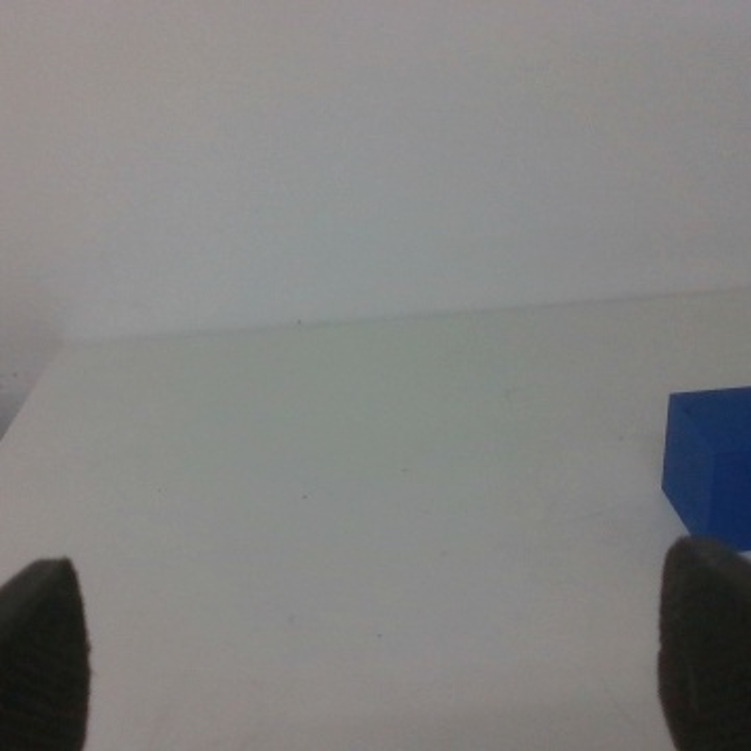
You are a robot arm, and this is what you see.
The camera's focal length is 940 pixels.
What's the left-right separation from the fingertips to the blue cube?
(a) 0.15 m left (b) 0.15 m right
(b) 0.15 m right
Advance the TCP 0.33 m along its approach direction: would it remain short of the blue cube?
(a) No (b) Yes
(a) No
